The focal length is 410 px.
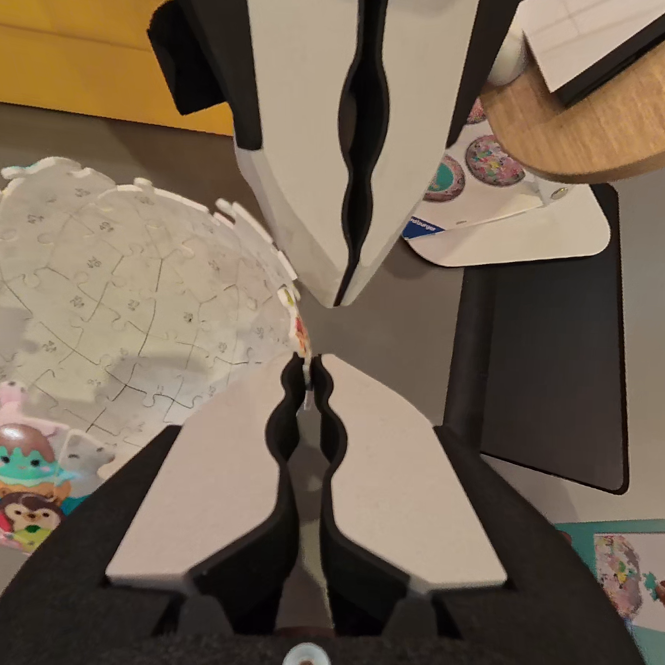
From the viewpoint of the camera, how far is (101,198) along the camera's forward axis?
0.462ft

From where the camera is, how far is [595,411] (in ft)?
0.850

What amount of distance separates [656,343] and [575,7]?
231 millimetres

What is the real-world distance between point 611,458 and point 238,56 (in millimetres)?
276

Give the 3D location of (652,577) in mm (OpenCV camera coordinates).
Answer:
(111, 87, 135)

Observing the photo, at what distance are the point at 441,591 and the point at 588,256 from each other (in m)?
0.326

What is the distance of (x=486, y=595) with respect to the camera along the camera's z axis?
57 mm

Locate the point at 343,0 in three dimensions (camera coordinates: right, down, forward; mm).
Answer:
(2, -72, 104)

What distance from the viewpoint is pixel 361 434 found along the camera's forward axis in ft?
0.293

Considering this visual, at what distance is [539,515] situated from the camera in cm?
7.1

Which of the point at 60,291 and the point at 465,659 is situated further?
the point at 60,291

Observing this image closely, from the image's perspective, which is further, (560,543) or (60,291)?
(60,291)

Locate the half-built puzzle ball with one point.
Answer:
(48,325)

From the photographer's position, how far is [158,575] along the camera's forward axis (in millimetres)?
56

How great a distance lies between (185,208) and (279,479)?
0.356ft

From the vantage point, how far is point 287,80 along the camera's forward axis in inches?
4.11

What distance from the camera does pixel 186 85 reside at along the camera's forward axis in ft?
0.390

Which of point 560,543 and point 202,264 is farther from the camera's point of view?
point 202,264
